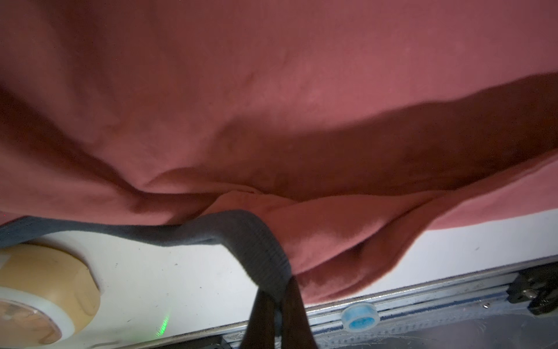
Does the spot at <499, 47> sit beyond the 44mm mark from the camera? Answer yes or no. yes
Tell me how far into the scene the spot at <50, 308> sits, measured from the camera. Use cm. Around 15.0cm.
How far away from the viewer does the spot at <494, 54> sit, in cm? 10.2cm, roughly.
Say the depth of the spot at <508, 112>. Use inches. Roughly 4.5in from the viewpoint.
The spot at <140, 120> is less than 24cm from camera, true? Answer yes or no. yes
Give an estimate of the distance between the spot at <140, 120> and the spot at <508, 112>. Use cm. ~21.4cm
